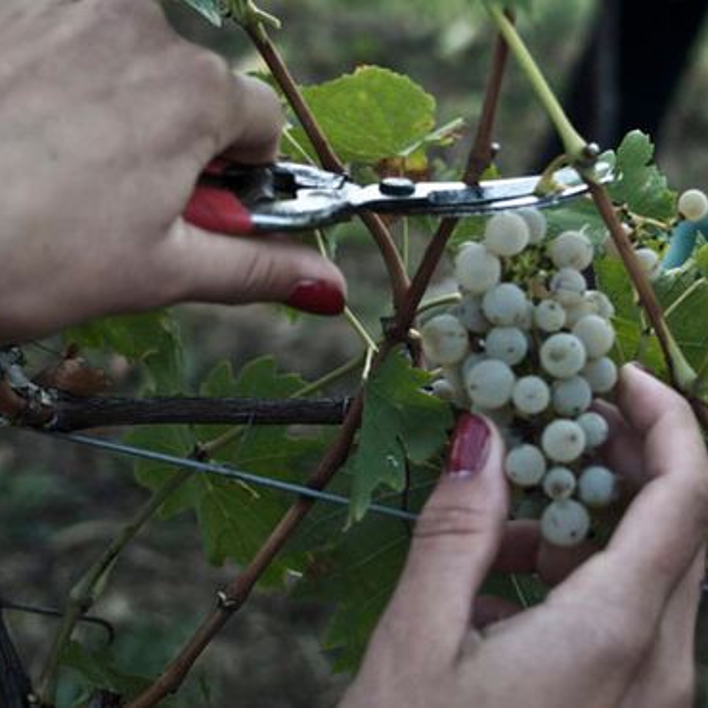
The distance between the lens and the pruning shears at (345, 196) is 70 centimetres.
